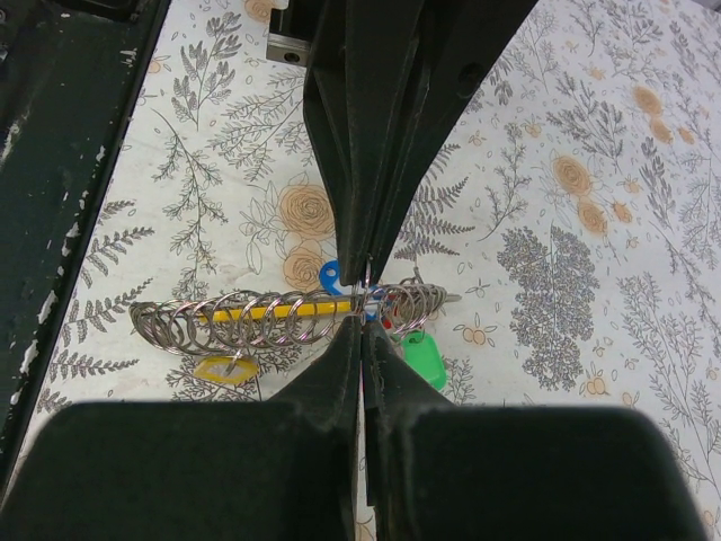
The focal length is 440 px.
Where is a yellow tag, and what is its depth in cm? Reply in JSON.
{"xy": [211, 369], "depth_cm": 21.7}
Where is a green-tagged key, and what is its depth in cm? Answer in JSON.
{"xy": [421, 352], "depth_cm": 23.9}
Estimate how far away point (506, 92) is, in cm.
38.7
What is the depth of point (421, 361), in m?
0.238
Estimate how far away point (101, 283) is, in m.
0.220
